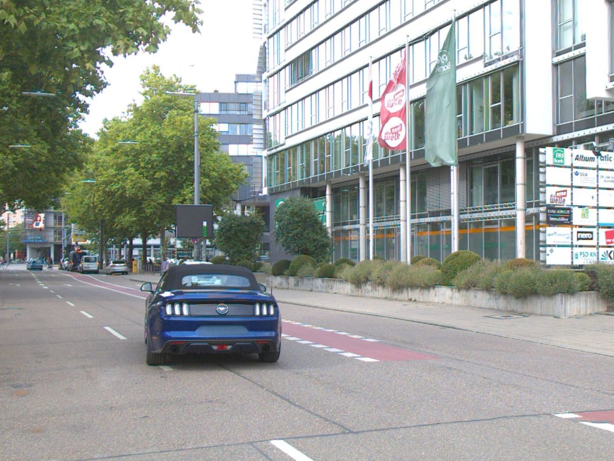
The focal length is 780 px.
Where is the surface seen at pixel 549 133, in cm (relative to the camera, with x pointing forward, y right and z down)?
(3413, 1083, -413)

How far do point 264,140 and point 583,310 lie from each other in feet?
167

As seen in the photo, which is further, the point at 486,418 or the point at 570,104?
the point at 570,104

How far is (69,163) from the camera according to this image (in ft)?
197

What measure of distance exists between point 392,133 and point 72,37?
1900 centimetres

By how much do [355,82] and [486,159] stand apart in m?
13.9

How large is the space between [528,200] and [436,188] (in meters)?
9.48

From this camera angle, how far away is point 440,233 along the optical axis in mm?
43735

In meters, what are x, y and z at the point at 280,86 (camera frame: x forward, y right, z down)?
(63.56, -2.16, -11.15)

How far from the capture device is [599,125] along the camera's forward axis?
3163 cm

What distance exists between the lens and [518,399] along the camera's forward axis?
8.41 metres

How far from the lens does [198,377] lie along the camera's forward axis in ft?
33.9

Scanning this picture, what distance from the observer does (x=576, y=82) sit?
34569 mm

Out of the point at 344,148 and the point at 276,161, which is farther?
the point at 276,161

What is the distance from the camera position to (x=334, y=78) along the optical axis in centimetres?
5311

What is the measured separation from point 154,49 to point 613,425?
8.96 metres

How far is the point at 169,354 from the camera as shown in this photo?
1010cm

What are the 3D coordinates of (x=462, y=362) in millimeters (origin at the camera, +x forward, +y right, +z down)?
(11738, 2378, 1924)

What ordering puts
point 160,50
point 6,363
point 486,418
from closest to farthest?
1. point 486,418
2. point 6,363
3. point 160,50

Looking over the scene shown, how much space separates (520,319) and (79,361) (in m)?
11.2

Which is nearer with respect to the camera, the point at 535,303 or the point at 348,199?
the point at 535,303

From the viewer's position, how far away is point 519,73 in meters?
33.8

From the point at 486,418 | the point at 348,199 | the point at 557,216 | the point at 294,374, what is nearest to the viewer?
the point at 486,418
